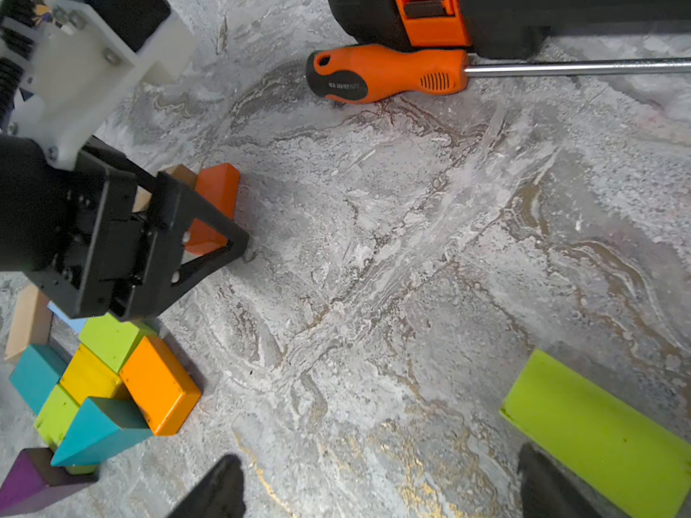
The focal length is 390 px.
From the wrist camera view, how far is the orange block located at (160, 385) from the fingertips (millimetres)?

Roughly 195 millimetres.

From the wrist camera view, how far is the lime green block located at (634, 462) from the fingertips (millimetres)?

Roughly 93 millimetres.

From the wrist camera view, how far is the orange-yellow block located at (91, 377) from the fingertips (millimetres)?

Roughly 260 millimetres.

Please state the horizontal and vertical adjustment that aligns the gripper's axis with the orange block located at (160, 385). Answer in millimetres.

136 millimetres left, then 82 millimetres down.

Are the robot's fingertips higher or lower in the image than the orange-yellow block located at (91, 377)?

Lower.

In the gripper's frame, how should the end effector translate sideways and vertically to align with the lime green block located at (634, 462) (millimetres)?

84 millimetres right, then 30 millimetres down.

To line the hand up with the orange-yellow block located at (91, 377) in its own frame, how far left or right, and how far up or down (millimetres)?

199 millimetres left, then 98 millimetres down.

